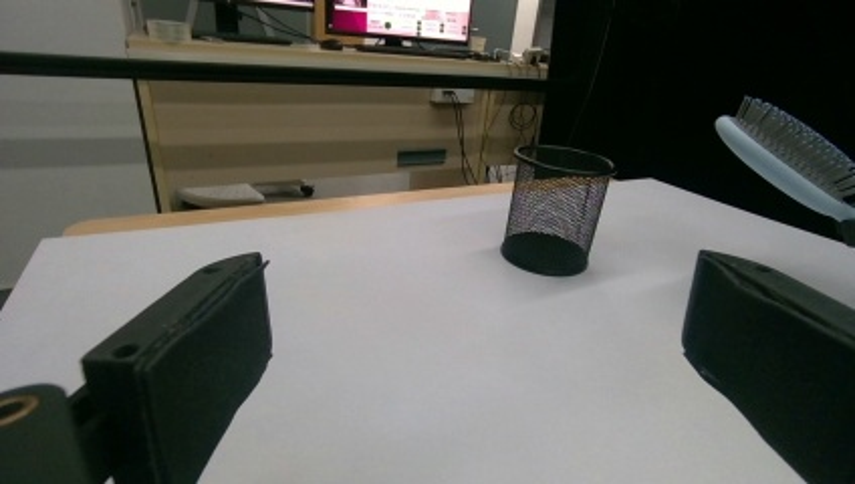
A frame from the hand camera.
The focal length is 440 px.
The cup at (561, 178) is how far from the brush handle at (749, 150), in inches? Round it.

6 in

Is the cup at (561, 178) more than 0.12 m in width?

Nope

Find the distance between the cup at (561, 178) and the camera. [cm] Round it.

35 cm

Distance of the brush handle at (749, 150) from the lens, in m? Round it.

0.34 m

